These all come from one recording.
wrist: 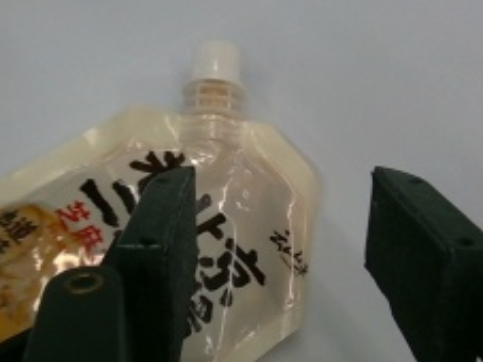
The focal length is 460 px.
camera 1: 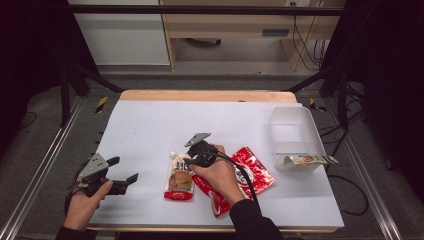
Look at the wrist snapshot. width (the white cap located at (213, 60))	16mm
